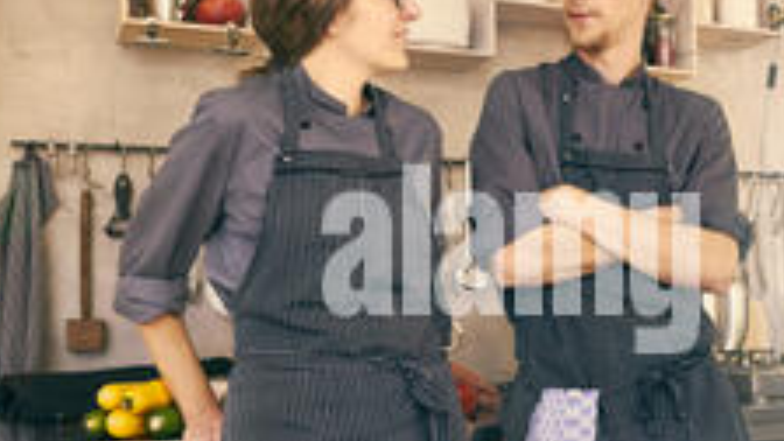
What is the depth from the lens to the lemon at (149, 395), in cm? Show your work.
Edges: (124, 399), (168, 389)
True size parallel to the image plane: about 11.3 cm
Apparent size = sqrt((168 - 124)^2 + (399 - 389)^2) = 45 px
Focal length: about 1060 px
Depth = focal length * true size / apparent size = 1060 * 11.3 / 45 = 266.2 cm
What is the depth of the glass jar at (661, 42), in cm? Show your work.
Edges: (658, 10), (659, 67)
True size parallel to the image plane: about 19.3 cm
Apparent size = sqrt((659 - 658)^2 + (67 - 10)^2) = 57 px
Depth = focal length * true size / apparent size = 1060 * 19.3 / 57 = 358.9 cm
